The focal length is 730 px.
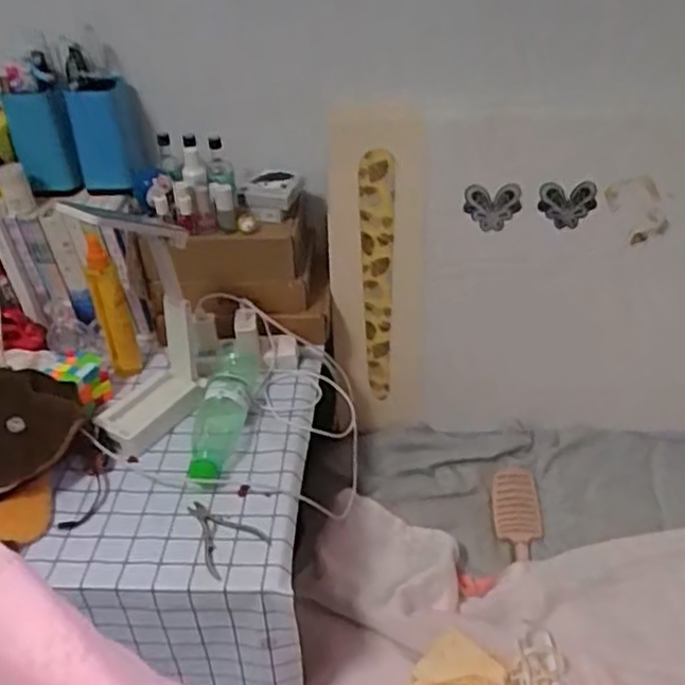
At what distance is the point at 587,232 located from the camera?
107.3cm

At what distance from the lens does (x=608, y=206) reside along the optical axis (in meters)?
1.04

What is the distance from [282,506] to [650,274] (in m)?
0.68

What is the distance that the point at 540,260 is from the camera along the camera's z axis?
111.4cm

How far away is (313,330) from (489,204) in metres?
0.32

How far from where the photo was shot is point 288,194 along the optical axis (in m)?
1.07

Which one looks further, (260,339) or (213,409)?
(260,339)

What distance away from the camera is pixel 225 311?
1.04 meters

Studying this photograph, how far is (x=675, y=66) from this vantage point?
36.82 inches

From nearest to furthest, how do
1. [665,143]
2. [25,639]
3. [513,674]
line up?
1. [25,639]
2. [513,674]
3. [665,143]

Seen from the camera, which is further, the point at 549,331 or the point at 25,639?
the point at 549,331

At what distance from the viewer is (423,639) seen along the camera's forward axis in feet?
3.06

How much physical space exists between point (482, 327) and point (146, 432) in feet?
1.89

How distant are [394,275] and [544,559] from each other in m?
0.47

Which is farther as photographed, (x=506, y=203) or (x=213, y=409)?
(x=506, y=203)

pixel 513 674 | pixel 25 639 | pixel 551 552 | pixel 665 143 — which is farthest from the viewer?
pixel 551 552

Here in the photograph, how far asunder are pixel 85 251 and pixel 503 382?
28.51 inches

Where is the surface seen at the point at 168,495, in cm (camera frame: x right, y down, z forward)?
(-20.7, 18.1, 86.8)

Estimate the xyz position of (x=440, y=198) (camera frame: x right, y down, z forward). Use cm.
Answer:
(13.8, -20.3, 103.4)

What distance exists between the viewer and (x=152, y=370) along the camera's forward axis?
1041 mm

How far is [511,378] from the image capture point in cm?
128.8

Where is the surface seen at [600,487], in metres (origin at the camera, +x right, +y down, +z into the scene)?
(0.396, 0.222, 1.123)

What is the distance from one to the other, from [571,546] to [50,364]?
78.9cm
